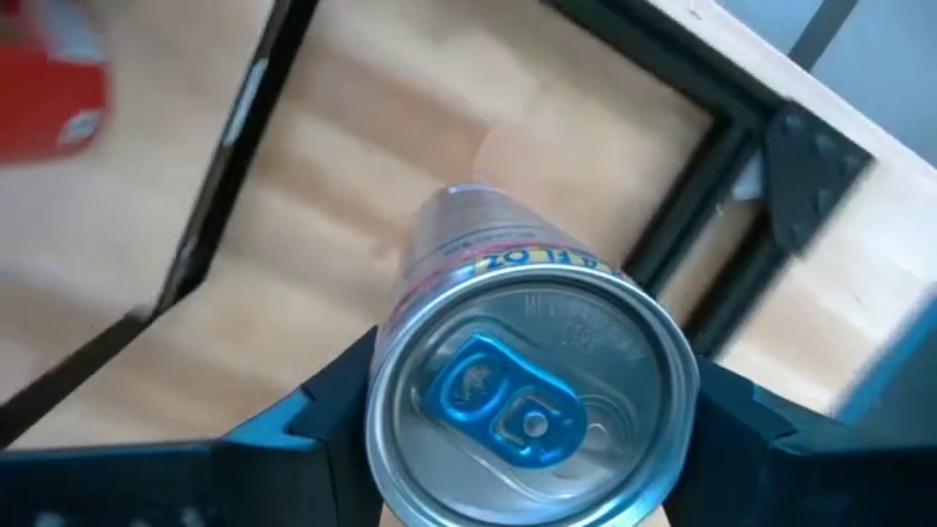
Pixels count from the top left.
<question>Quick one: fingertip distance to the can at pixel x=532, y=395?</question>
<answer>3.6 cm</answer>
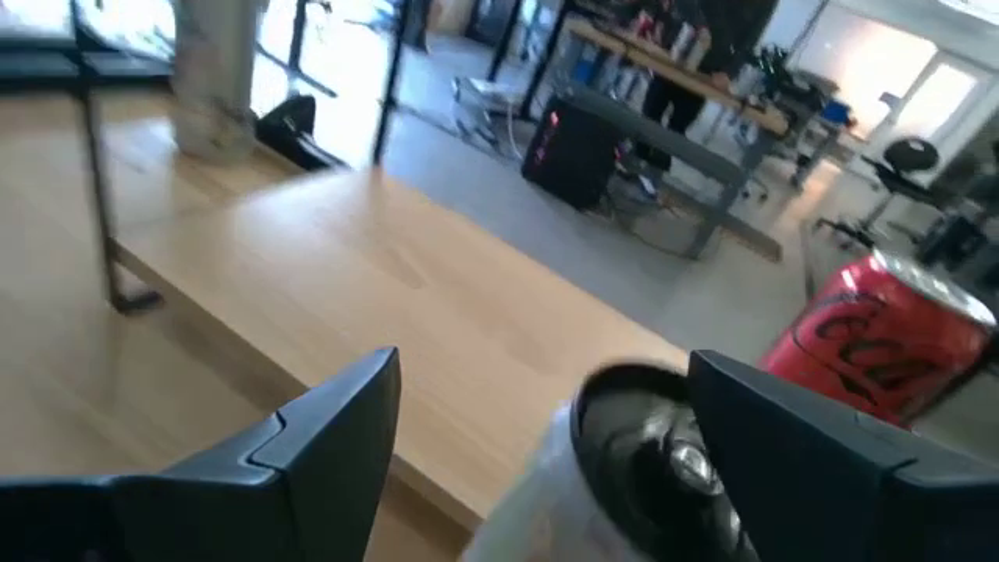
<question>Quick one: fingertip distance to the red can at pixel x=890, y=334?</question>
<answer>19.4 cm</answer>
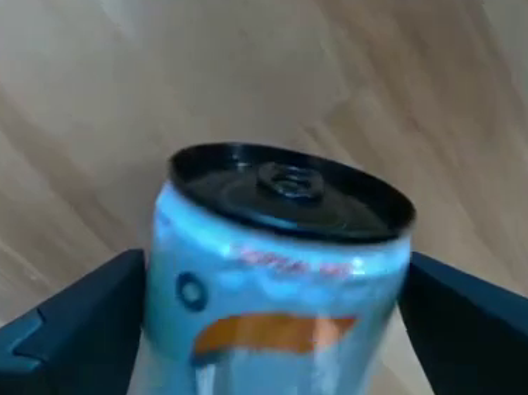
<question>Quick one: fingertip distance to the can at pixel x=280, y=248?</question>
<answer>3.6 cm</answer>
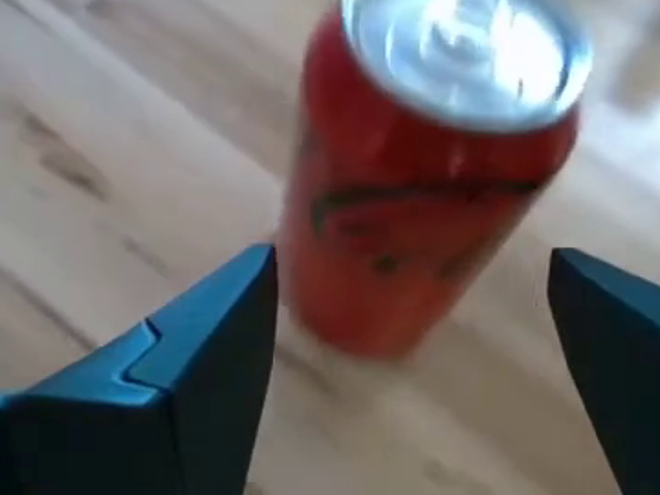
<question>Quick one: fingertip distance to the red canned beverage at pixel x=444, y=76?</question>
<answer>3.7 cm</answer>
